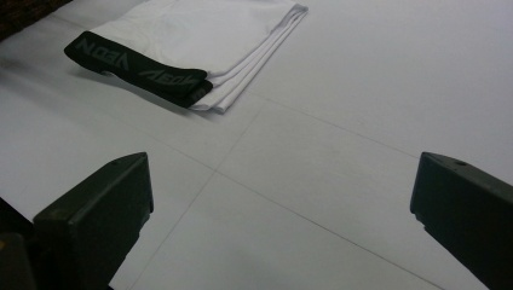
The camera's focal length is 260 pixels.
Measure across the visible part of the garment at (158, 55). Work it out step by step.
Physical size ≈ 21.7 cm
Edges: (69, 55), (269, 55)
Size in pixels = 269 − 69 = 200 px
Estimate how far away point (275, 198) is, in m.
0.208
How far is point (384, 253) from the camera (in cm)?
18.2
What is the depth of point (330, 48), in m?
0.304
